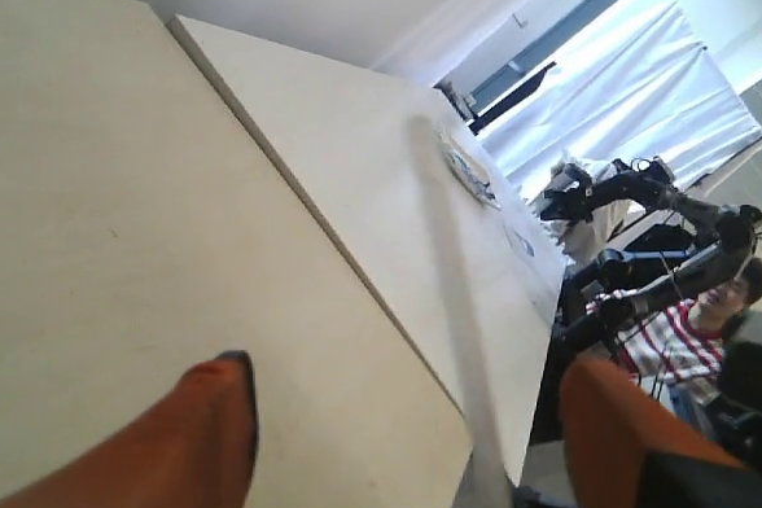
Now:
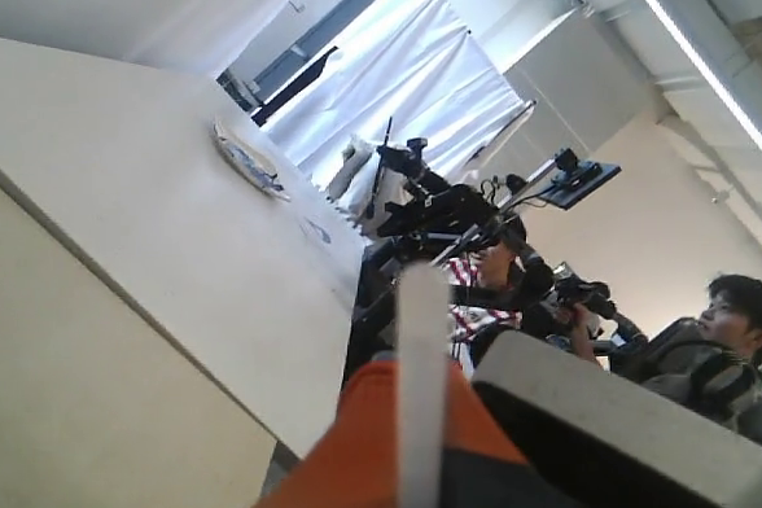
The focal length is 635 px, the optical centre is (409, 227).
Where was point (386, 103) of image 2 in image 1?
[603, 120]
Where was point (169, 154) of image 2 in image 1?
[399, 155]
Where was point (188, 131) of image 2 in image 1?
[415, 136]
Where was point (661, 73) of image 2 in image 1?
out of view
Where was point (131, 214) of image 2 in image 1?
[368, 205]
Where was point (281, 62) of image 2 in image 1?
[498, 77]
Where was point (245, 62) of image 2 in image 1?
[463, 76]
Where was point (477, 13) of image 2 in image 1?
[715, 28]
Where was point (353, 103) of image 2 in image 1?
[566, 118]
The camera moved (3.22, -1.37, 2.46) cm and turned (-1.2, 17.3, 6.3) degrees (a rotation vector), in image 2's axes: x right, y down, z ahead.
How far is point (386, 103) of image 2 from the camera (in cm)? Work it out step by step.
In image 1: (603, 120)
Lens distortion: small
Without the rotation = (603, 120) rotated by (1.2, -17.3, -6.3) degrees = (393, 101)
Shift in x = 393 - 386 = 7 px, too small to triangulate
Estimated depth ~ 403.9 cm
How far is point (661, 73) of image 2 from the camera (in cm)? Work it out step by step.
In image 1: out of view, so can't triangulate
Estimated depth ~ 580.0 cm
